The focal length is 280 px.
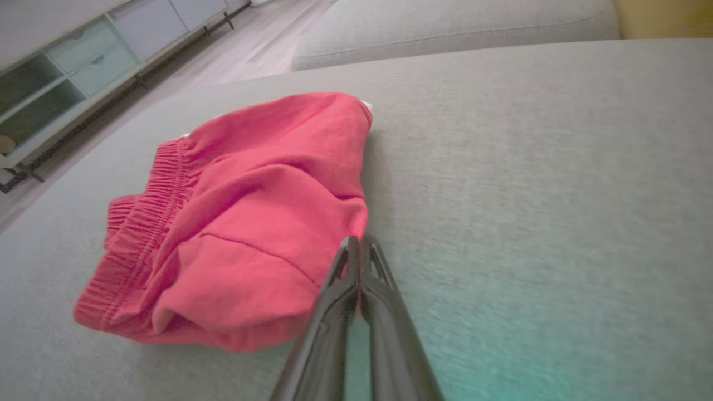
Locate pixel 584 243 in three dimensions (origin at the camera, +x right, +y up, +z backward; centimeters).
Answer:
(10.3, -0.9, -12.1)

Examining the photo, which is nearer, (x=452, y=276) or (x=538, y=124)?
(x=452, y=276)

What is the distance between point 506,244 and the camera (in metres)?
0.130

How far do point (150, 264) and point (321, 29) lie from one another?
560 mm

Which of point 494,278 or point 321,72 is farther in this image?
point 321,72

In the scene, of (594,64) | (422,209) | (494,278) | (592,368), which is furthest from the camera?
(594,64)

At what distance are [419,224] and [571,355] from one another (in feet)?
0.276

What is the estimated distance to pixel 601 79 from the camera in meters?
0.187

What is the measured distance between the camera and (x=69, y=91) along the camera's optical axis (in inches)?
60.08

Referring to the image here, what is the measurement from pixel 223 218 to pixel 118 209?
0.300 ft

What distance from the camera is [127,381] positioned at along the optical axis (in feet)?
0.500

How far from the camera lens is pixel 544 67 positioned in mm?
216

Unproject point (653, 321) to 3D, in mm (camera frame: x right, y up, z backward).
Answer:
(113, -37, -98)

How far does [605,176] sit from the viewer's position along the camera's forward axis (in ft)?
0.449

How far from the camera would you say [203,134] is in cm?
17.3

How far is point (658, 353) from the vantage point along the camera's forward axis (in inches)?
3.64

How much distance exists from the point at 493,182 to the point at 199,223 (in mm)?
155

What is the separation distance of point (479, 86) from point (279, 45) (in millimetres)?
1910

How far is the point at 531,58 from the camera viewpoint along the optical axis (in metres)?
0.233

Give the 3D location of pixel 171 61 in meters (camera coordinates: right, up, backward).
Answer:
(-1.582, 1.374, -2.276)

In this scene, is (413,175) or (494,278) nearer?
(494,278)

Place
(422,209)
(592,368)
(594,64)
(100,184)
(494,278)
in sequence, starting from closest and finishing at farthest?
1. (592,368)
2. (494,278)
3. (422,209)
4. (594,64)
5. (100,184)

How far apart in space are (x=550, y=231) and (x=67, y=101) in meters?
2.411
